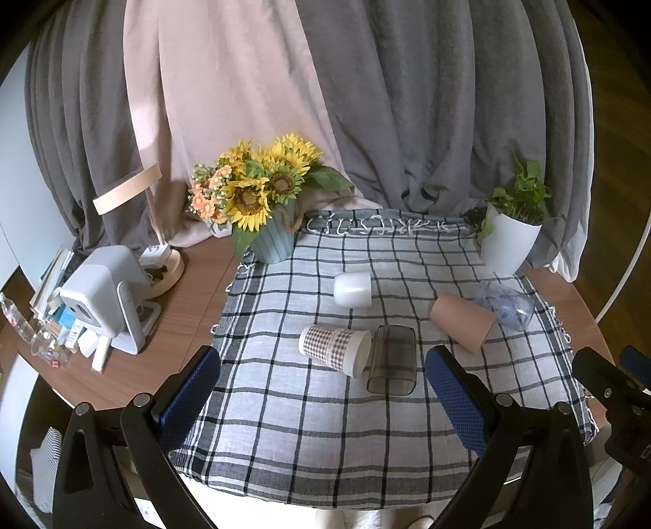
<question>please estimate depth for the surface at (x=391, y=355)
Use centimeters.</question>
<answer>37.9 centimeters</answer>
<question>What's the z-distance of the surface at (x=213, y=83) from the camera in centimeters?</question>
<answer>38.8 centimeters</answer>
<question>How much distance separates the camera from the surface at (x=253, y=174) in centimeters?</question>
<answer>38.2 centimeters</answer>
<question>What depth would a depth sensor at the camera report for the surface at (x=119, y=311) in centimeters?</question>
<answer>34.9 centimeters</answer>
